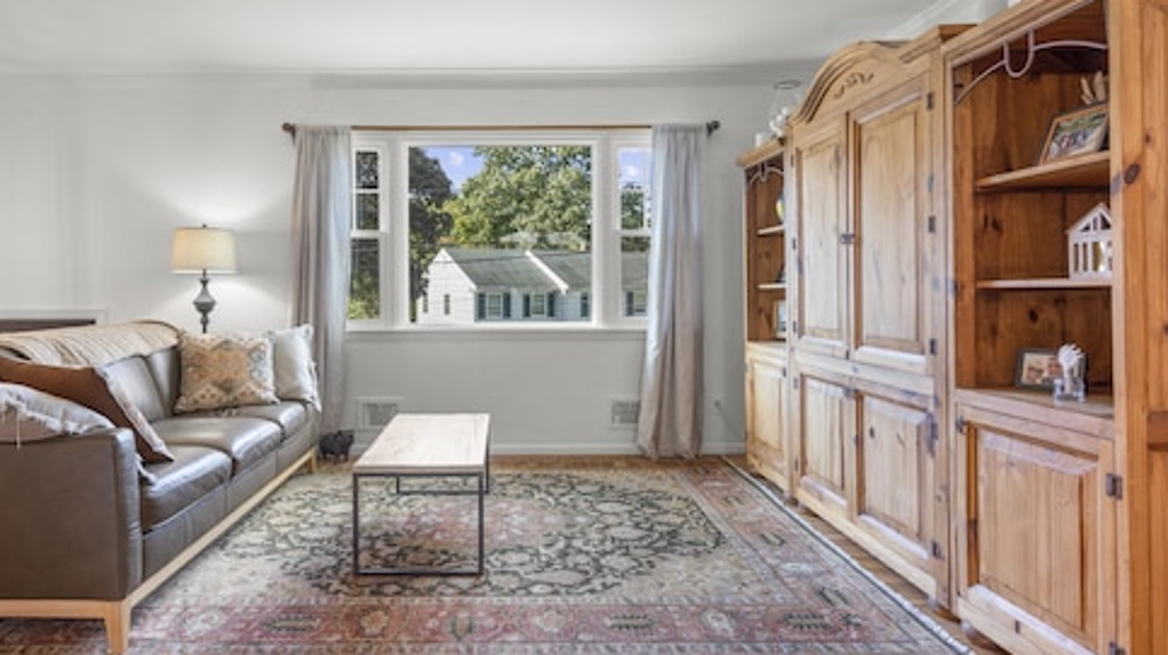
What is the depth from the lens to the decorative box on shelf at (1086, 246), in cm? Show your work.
Opposite edges: (1100, 203), (1102, 279)
Actual span parallel to the image plane ~ 21.8 cm
Span in pixels = sqrt((1102 - 1100)**2 + (279 - 203)**2) = 76 px
Focal length ~ 780 px
Distance = focal length * actual span / span in pixels = 780 * 21.8 / 76 = 223.7 cm
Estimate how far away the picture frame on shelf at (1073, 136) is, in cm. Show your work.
Opposite edges: (1042, 147), (1108, 130)
Actual span parallel to the image plane ~ 19.3 cm
Span in pixels = sqrt((1108 - 1042)**2 + (147 - 130)**2) = 68 px
Distance = focal length * actual span / span in pixels = 780 * 19.3 / 68 = 221.4 cm
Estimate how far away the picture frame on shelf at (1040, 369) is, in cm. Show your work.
Opposite edges: (1015, 371), (1059, 371)
Actual span parallel to the image plane ~ 13.2 cm
Span in pixels = 1059 - 1015 = 44 px
Distance = focal length * actual span / span in pixels = 780 * 13.2 / 44 = 234.0 cm
